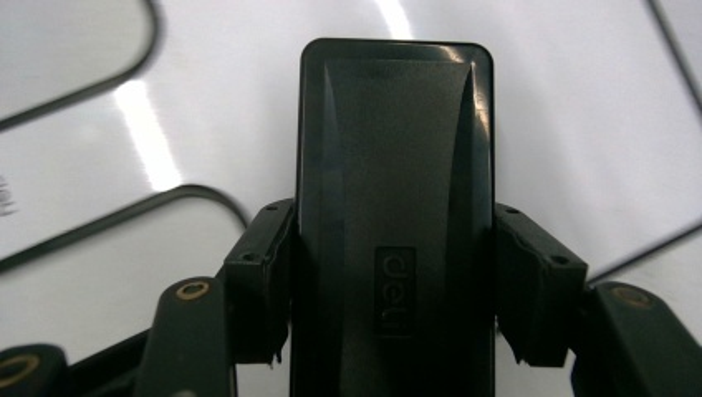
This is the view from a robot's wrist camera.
Prompt: The eraser at <394, 166> — depth?
Response: 77 mm

Prompt: So how much further back is the surface at <596, 68> than the surface at <333, 333>, then?
Response: 50 mm

Prompt: What's the z-distance of the surface at <345, 45> from the camera?
Response: 79 mm

Prompt: What's the camera's distance to the surface at <416, 126>?
Response: 77 mm

Prompt: Is the surface at <485, 255> more distant from the camera than 46 mm?
Response: yes

Prompt: Who is nearer to the camera, the surface at <447, 341> or the surface at <274, 114>?
Response: the surface at <447, 341>

